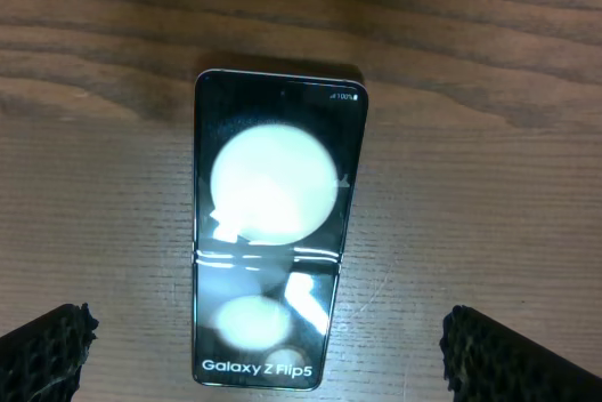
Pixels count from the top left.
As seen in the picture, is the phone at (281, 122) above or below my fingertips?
Above.

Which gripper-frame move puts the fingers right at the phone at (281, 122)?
Right 0.5 centimetres; up 3.3 centimetres; forward 7.9 centimetres.

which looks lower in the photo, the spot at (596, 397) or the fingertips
The spot at (596, 397).

